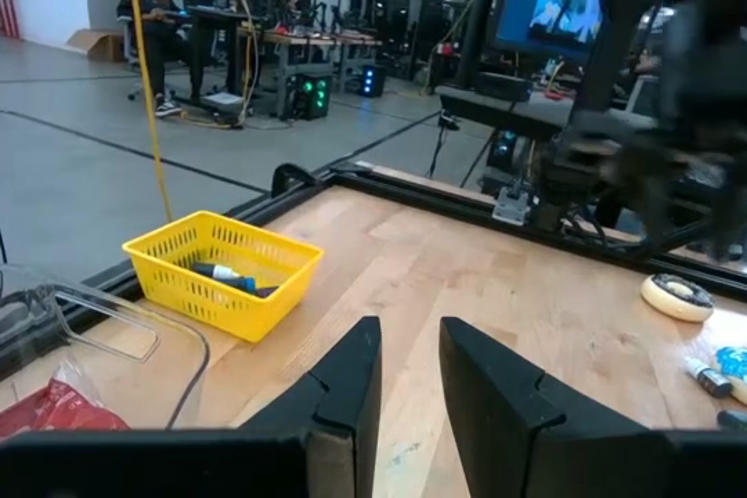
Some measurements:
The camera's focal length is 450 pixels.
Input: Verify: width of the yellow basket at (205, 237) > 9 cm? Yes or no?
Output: Yes
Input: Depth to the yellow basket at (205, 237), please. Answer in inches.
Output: Its depth is about 19.1 in.
